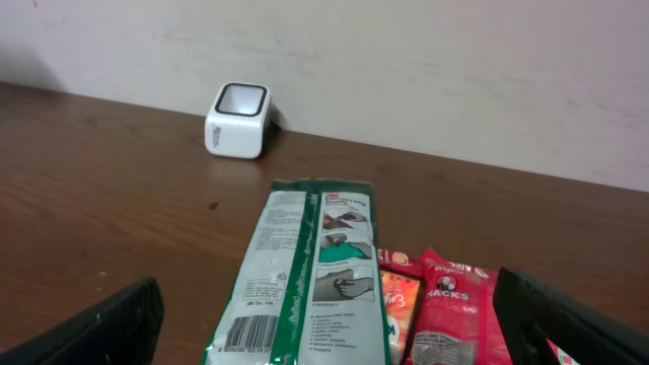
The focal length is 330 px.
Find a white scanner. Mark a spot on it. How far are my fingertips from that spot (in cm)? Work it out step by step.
Where the fingertips would meet: at (320, 301), depth ≈ 9.5 cm
White scanner: at (237, 118), depth ≈ 49.8 cm
Forward = object depth − fingertip depth = 49.8 − 9.5 = 40.3 cm
Right of the fingertips ≈ -12.6 cm
Down from the fingertips ≈ -13.0 cm
Distance = √(forward² + right² + down²) = √(40.3² + (-12.6)² + (-13.0)²) = 44.2 cm
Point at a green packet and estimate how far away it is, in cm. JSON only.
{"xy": [302, 318], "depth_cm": 25.4}
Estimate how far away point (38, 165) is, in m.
0.445
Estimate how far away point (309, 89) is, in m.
0.597
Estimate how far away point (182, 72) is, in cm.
62.8
